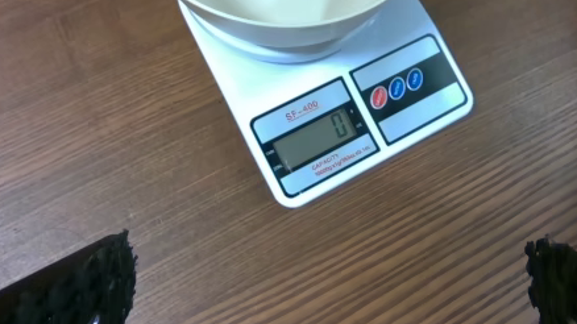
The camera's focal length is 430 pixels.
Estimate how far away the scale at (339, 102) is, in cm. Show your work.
Actual size ≈ 15.0 cm
Opposite edges: (231, 109), (423, 8)
Size in the image = √((423 − 231)² + (109 − 8)²) = 217 px
Distance = focal length × actual size / size in the image = 430 × 15.0 / 217 = 29.7 cm
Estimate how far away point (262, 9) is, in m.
0.27
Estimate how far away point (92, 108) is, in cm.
28.0
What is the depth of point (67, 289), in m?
0.07
